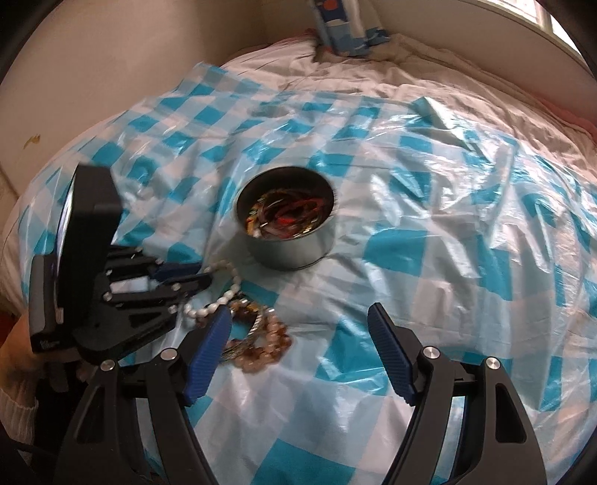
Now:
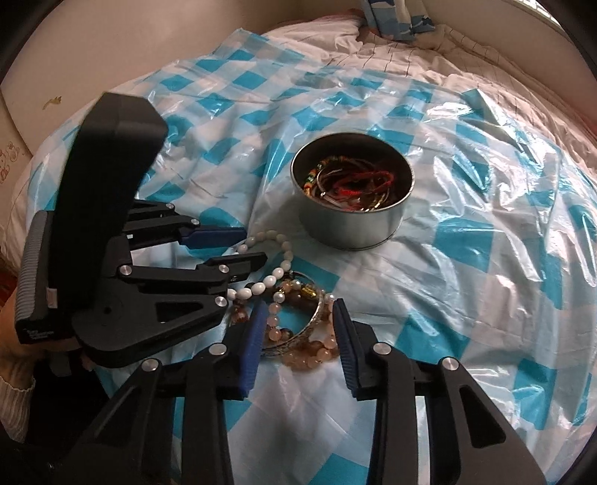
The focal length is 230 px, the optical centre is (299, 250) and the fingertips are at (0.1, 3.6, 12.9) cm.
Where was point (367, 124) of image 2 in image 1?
[311, 150]
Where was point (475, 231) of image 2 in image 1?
[408, 239]
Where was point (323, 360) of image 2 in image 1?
[266, 362]
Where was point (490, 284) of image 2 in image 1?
[423, 287]
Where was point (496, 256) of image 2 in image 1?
[429, 260]
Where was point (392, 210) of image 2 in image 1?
[319, 233]
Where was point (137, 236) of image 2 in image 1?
[115, 272]
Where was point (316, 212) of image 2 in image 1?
[256, 242]
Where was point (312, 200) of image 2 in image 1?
[251, 233]
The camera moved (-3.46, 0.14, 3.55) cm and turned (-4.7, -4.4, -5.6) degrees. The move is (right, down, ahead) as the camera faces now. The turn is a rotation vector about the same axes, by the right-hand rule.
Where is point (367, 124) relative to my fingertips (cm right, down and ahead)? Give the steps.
Same point in image 1: (311, 150)
Lens distortion: too large to triangulate
Depth: about 26.4 cm
Right of the camera: about 9.1 cm
Down from the camera: about -16.9 cm
Offset = (right, down, depth) - fingertips = (9.1, -16.9, 26.4) - (0.1, 3.6, 12.9) = (9.0, -20.5, 13.5) cm
Would closing now pinch that exact spot? no
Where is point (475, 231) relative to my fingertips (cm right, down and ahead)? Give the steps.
Same point in image 1: (408, 239)
Lens distortion: too large to triangulate
Depth: about 15.9 cm
Right of the camera: about 15.6 cm
Down from the camera: about -1.7 cm
Offset = (right, down, depth) - fingertips = (15.6, -1.7, 15.9) - (0.1, 3.6, 12.9) = (15.5, -5.3, 3.0) cm
Would closing now pinch that exact spot? no
